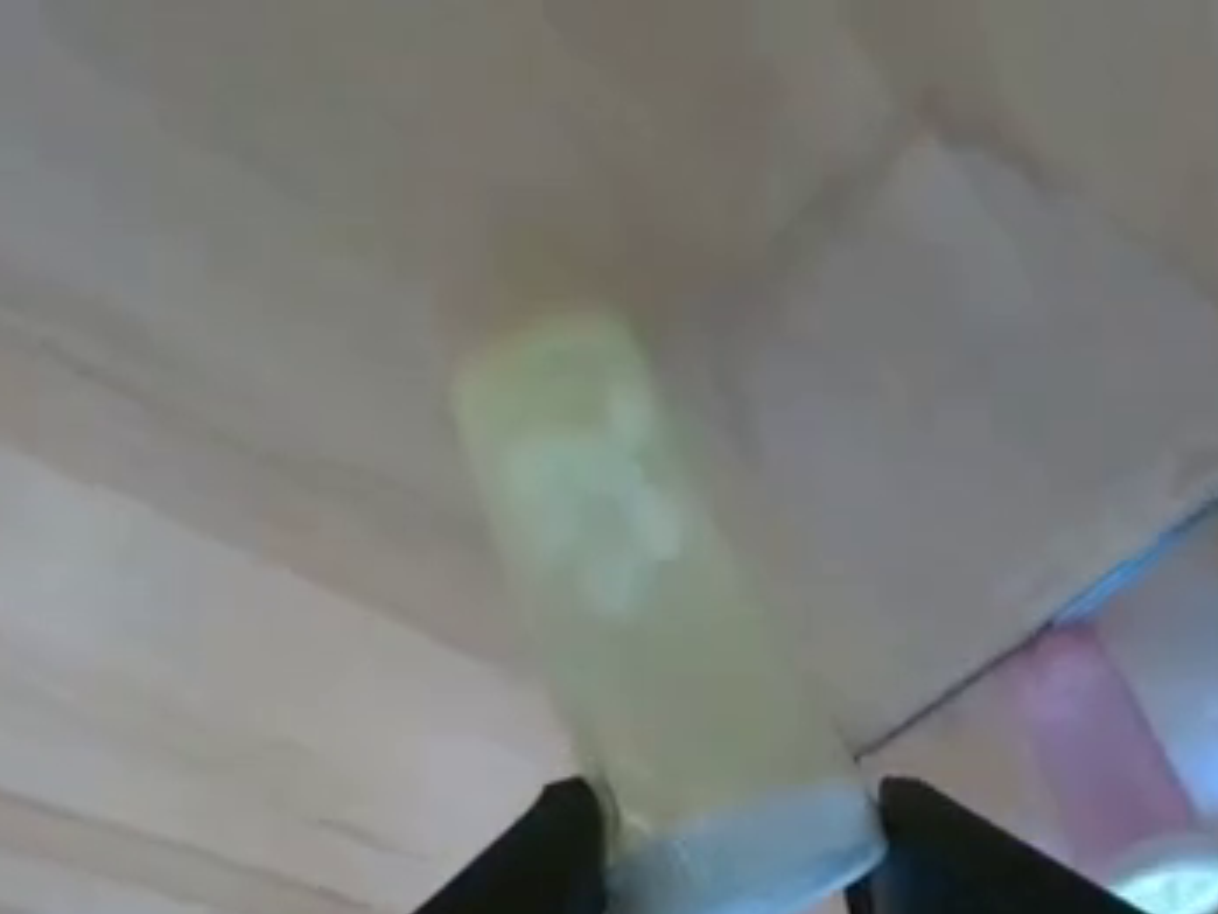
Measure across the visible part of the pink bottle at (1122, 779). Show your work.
Real span ~ 2.4 cm
Edges: (1057, 820), (1164, 753)
Span in pixels = sqrt((1164 - 1057)**2 + (820 - 753)**2) = 126 px
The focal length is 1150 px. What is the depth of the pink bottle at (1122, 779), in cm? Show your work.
Depth = focal length * real span / span in pixels = 1150 * 2.4 / 126 = 21.9 cm
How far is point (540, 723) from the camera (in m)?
0.255
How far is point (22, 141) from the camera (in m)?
0.153
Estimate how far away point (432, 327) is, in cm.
17.9
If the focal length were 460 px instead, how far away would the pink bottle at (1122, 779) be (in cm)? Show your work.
Depth = focal length * real span / span in pixels = 460 * 2.4 / 126 = 8.8 cm
